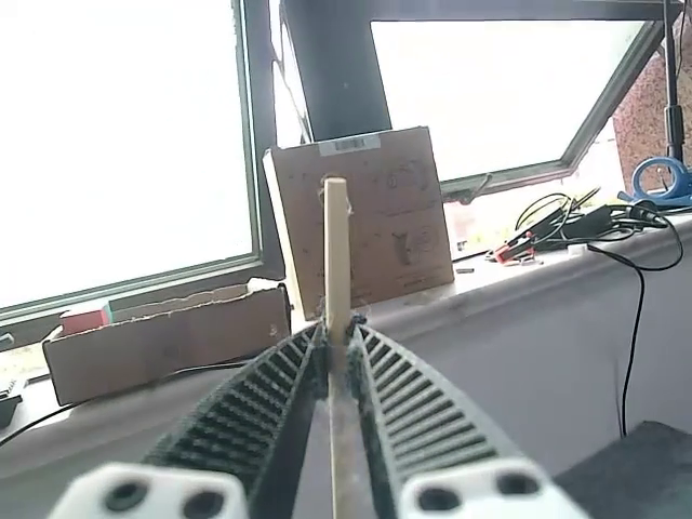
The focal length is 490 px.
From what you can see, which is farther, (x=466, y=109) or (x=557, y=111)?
(x=557, y=111)

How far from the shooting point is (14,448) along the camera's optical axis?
0.340 m

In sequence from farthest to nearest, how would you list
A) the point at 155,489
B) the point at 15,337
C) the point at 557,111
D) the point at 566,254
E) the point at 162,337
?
the point at 557,111 → the point at 15,337 → the point at 566,254 → the point at 162,337 → the point at 155,489

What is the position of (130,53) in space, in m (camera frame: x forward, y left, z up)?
(0.674, 0.296, 0.281)

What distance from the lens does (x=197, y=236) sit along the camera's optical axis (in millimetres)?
783

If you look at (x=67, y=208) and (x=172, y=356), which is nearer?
(x=172, y=356)

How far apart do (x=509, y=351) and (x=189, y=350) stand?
361 millimetres

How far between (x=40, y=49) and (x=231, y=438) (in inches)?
28.19

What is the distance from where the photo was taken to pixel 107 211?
70.7 cm

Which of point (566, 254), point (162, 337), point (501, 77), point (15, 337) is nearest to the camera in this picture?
point (162, 337)

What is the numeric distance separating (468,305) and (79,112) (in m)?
0.563

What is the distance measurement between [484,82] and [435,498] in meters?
1.115

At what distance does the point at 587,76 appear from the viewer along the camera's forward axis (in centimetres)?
117.2

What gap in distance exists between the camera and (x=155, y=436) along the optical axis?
1.288ft

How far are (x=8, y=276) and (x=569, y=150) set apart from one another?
124.2 cm

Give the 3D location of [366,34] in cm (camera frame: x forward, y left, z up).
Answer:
(69.9, -2.9, 32.0)

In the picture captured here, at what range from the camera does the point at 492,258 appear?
653 millimetres

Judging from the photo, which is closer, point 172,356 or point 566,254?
point 172,356

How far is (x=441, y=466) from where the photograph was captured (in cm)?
8.3

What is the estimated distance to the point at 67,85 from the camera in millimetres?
644

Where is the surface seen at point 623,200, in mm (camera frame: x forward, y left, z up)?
(756, -428, 89)

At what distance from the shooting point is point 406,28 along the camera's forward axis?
0.925 m

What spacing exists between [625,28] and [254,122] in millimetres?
933
